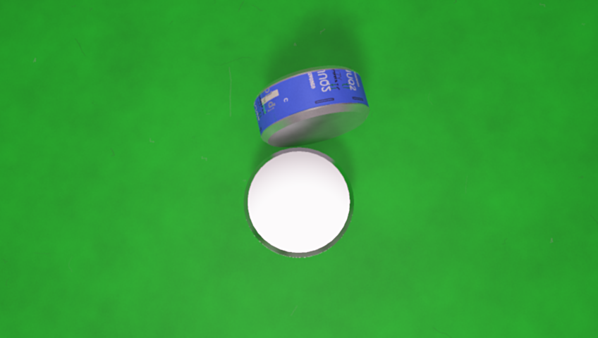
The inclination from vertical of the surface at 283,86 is 65°.
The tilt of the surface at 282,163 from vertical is 90°.
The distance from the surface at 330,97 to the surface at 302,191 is 3 inches.
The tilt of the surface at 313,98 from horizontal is 2°.
